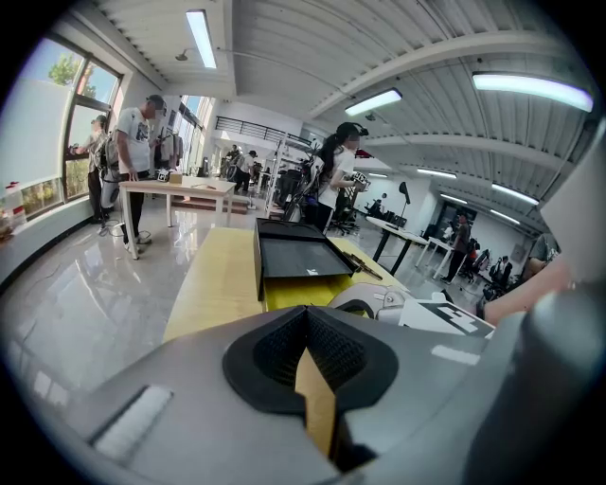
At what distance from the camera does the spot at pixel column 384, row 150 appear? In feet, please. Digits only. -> 55.7
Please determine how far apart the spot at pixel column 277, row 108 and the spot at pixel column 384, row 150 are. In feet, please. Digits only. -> 49.2
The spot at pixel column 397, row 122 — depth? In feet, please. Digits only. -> 34.8
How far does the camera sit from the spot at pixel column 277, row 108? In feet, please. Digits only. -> 39.7
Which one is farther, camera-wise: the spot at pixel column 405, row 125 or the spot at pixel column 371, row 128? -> spot at pixel column 371, row 128
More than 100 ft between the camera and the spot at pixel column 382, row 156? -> No.
